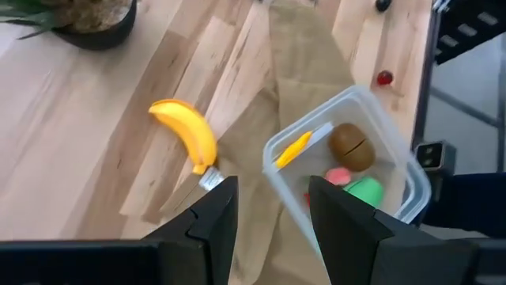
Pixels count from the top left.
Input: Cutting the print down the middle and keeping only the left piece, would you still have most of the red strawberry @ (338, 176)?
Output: no
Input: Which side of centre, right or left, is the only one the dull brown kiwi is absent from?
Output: left
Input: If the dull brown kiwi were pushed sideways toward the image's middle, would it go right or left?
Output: left
